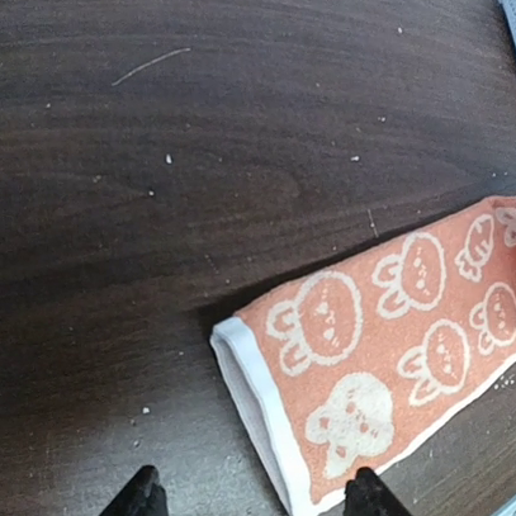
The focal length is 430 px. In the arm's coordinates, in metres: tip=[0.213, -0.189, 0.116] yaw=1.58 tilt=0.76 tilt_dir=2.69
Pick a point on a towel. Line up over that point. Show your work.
Towel: pixel (349, 363)
Going straight down, the gripper lands at: (167, 429)
Gap right in the picture: about 0.099 m
Gap up in the picture: about 0.032 m
Picture right, in the arm's axes = (cos(yaw), sin(yaw)) = (cos(1.58), sin(1.58)) = (-0.009, 1.000)
Picture up, in the arm's axes = (-sin(yaw), cos(yaw)) = (-1.000, -0.009)
Move = gap right * picture right + gap up * picture up = 0.099 * (-0.009, 1.000) + 0.032 * (-1.000, -0.009) = (-0.033, 0.099) m
Goal = tip + move = (0.213, -0.189) + (-0.033, 0.099) = (0.180, -0.090) m
Length of the move = sqrt((-0.033)^2 + 0.099^2) = 0.104 m
Already lined up (within 0.02 m)? 0.104 >= 0.02, so no
